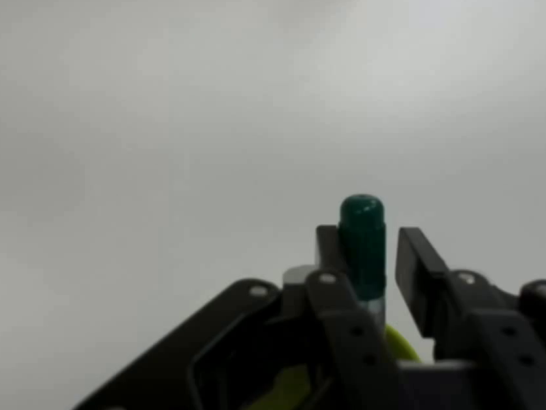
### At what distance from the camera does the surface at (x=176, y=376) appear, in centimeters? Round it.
Estimated at 9 cm.

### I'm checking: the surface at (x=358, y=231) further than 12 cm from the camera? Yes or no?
Yes

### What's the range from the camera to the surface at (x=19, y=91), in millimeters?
I'd estimate 262 mm.

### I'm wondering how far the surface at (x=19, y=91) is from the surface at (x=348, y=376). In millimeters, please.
The distance is about 250 mm.

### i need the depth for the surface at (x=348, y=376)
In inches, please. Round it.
3 in.

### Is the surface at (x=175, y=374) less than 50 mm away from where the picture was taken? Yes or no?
No

